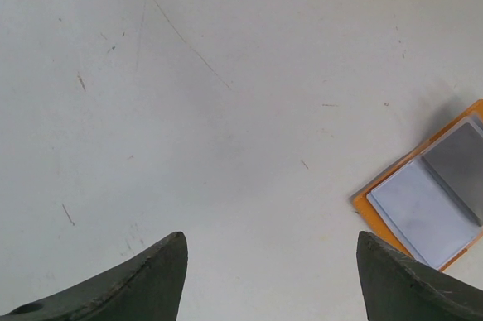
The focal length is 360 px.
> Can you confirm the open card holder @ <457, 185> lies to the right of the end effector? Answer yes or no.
yes
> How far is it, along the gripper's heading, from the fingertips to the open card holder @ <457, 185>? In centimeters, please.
14 centimeters
